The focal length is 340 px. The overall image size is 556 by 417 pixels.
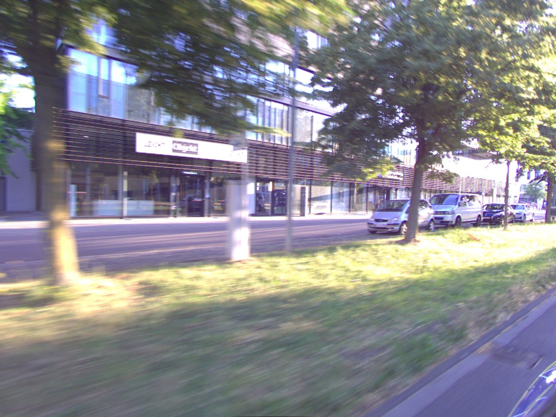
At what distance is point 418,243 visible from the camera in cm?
1112

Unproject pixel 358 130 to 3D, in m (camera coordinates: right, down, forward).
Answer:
(2.14, -2.01, 9.23)

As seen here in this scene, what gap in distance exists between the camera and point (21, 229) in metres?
12.9

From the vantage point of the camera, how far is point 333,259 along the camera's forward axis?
323 inches

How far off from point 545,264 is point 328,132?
19.3 feet

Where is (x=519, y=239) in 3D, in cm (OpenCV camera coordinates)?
(826, 103, 1191)

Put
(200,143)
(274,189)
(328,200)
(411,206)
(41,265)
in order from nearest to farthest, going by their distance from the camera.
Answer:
1. (41,265)
2. (411,206)
3. (200,143)
4. (274,189)
5. (328,200)

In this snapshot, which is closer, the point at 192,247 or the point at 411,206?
the point at 192,247

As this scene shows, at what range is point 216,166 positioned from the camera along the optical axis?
21.3 m

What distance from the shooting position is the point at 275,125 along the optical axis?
5649 mm

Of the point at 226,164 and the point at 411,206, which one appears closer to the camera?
the point at 411,206

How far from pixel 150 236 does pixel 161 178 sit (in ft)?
48.8

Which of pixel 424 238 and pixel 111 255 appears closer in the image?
pixel 111 255

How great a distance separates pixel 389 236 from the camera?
504 inches

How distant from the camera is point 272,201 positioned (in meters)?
24.7

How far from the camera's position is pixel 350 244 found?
10.2 meters

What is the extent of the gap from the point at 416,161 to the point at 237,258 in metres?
6.99

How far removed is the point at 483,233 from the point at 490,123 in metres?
5.35

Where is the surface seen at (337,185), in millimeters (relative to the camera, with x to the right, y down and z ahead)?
(5100, -1901, 29834)

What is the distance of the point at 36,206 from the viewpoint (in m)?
24.1

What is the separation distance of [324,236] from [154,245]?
680 cm

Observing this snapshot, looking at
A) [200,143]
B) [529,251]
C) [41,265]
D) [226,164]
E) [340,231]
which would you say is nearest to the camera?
[41,265]

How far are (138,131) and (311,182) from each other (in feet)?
54.4
